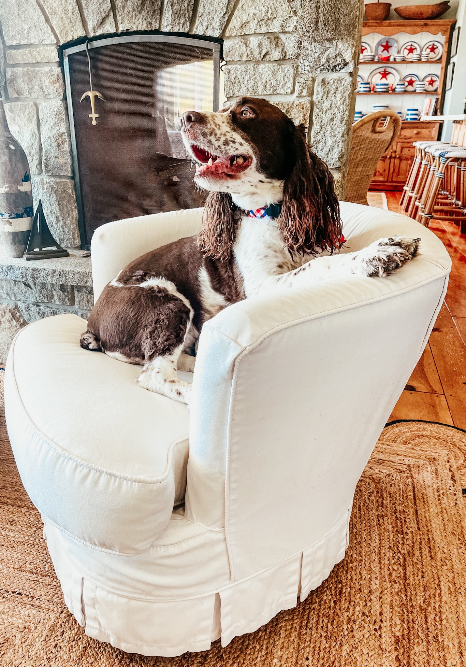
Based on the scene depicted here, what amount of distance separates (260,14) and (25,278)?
1.68 metres

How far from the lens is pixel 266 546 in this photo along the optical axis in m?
1.06

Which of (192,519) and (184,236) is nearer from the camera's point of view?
(192,519)

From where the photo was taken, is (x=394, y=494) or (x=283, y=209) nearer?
(x=283, y=209)

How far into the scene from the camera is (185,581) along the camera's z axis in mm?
1004

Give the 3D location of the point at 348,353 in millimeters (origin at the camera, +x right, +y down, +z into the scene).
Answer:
(209, 36, 918)

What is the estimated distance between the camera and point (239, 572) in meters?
1.05

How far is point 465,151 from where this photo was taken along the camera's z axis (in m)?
4.15

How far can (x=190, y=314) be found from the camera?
4.84 feet

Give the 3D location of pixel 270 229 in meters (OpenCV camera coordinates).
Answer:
(0.10, -0.29, 1.41)

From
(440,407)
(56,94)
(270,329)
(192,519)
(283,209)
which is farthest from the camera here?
(56,94)

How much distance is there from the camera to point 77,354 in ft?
4.55

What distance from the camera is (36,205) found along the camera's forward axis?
9.28 feet

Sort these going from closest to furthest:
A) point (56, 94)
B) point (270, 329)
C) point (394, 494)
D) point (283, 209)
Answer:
point (270, 329)
point (283, 209)
point (394, 494)
point (56, 94)

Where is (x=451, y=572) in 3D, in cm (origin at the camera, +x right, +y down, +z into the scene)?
(57, 62, 132)

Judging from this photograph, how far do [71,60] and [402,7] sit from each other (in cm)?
706

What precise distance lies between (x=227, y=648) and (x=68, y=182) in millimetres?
2359

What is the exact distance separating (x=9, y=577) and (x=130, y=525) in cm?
61

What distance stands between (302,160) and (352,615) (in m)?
1.14

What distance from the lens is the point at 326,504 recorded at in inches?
45.0

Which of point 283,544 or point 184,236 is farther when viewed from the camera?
point 184,236

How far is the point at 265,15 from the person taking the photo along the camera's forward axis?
218 centimetres

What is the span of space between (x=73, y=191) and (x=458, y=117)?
3.73 meters
